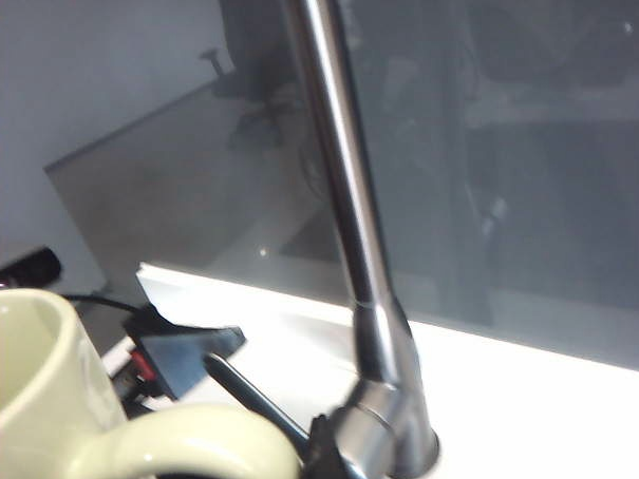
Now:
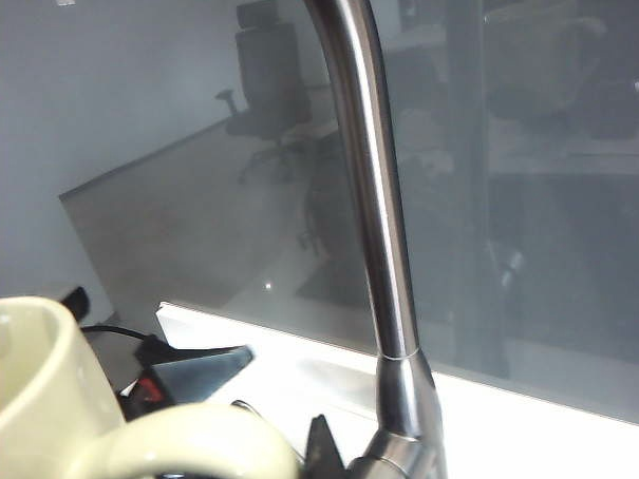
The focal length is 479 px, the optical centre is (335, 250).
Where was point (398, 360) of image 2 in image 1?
[372, 307]
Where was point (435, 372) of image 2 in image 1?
[413, 321]
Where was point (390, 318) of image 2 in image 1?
[359, 262]
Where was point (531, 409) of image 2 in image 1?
[510, 354]
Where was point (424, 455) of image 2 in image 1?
[403, 402]
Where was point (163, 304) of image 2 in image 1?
[142, 264]
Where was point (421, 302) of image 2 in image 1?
[399, 250]
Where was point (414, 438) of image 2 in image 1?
[392, 386]
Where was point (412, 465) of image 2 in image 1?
[391, 413]
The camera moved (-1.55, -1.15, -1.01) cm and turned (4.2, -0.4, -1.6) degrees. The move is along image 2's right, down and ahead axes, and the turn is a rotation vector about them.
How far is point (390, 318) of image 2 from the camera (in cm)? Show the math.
Match in image 1: (359, 262)
Lens distortion: small
Corrected for the turn = (359, 262) rotated by (-4.2, 0.4, 1.6) degrees = (362, 298)
Parallax in x = 362 - 390 = -28 px
Pixels from centre = 362 - 335 = 27 px
Depth = (focal length × move right - pixels from centre × move ahead) / parallax = (479 × (-1.55) - 27 × (-1.01)) / (-28) = (-742.45 - (-27.27)) / (-28) = -715.18 / (-28) = 25.5 cm
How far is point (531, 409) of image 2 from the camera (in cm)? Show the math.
Match in image 1: (510, 354)
Lens distortion: small
Corrected for the turn = (510, 354) rotated by (-4.2, 0.4, 1.6) degrees = (514, 397)
Parallax in x = 514 - 531 = -17 px
Pixels from centre = 514 - 335 = 179 px
Depth = (focal length × move right - pixels from centre × move ahead) / parallax = (479 × (-1.55) - 179 × (-1.01)) / (-17) = (-742.45 - (-180.79)) / (-17) = -561.66 / (-17) = 33.0 cm
